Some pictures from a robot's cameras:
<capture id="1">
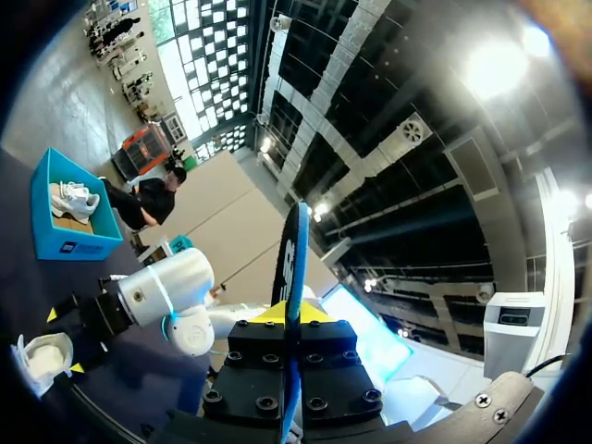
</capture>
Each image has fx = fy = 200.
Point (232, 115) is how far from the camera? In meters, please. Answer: About 6.64 m from the camera.
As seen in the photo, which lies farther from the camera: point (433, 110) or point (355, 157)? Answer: Point (355, 157), I'd say.
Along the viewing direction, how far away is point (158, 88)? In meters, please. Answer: 3.53 m or so.
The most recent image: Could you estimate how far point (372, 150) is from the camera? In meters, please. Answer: Approximately 4.17 m.
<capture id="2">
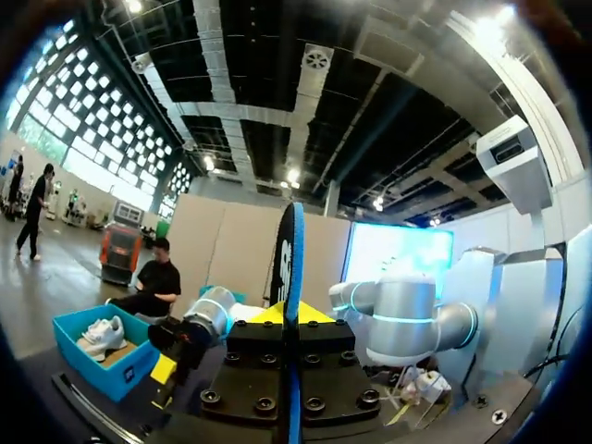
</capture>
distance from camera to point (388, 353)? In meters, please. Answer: That's 0.25 m.
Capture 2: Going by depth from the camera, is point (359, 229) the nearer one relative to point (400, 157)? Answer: yep
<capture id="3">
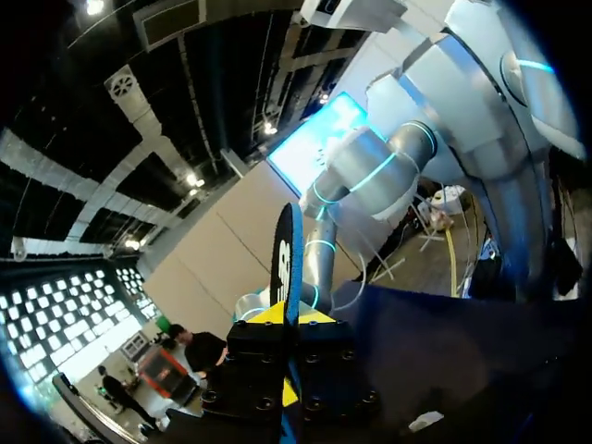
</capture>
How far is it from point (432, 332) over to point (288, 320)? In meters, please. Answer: It's about 0.55 m.
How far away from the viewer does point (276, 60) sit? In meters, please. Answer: That's 3.97 m.
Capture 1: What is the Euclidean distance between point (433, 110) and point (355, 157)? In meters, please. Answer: Roughly 2.52 m.
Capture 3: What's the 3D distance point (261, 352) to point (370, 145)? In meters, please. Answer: It's about 0.35 m.
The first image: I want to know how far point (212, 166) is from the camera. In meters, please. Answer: Somewhere near 2.39 m.
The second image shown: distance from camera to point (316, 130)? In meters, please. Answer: Somewhere near 5.22 m.
